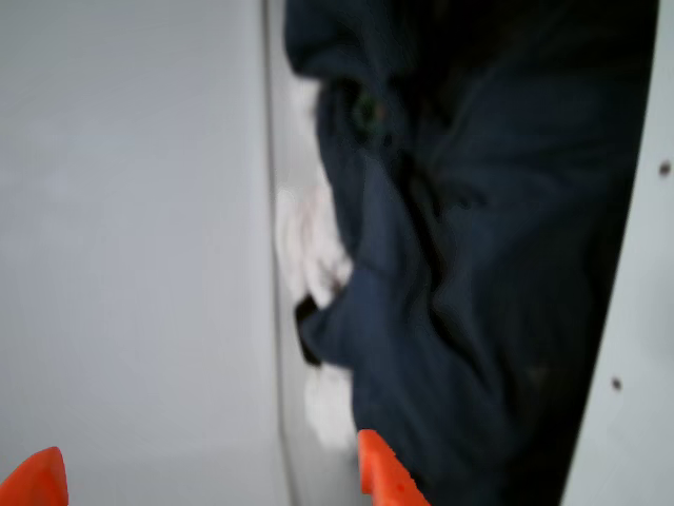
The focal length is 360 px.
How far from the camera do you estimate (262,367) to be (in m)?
1.39

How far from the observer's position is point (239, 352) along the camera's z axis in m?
1.37

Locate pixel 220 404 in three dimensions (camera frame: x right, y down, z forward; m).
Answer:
(-0.431, 0.549, 1.380)

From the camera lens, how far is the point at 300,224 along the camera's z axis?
1269 millimetres

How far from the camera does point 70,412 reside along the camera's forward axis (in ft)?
4.24

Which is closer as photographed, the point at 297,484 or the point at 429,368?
the point at 429,368

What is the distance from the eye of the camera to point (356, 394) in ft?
2.53

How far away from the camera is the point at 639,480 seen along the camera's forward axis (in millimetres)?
271

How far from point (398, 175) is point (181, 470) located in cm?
140.3

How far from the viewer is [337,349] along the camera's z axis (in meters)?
0.86

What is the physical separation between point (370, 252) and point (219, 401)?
1036 mm

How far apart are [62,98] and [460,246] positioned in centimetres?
130.4

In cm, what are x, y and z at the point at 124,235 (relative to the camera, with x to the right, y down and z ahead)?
(-70.9, -7.6, 123.7)

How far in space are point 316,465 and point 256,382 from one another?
0.36m

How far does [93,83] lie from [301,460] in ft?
4.77

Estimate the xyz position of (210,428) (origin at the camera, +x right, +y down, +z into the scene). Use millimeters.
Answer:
(-471, 642, 1384)

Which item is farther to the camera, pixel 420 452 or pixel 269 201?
pixel 269 201

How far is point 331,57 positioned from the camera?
0.55 meters

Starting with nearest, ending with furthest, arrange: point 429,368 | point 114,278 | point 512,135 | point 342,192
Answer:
1. point 512,135
2. point 429,368
3. point 342,192
4. point 114,278

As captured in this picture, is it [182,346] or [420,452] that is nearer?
[420,452]

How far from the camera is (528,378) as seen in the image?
447mm

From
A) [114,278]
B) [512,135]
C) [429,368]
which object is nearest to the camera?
[512,135]

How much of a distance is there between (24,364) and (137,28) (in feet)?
3.85
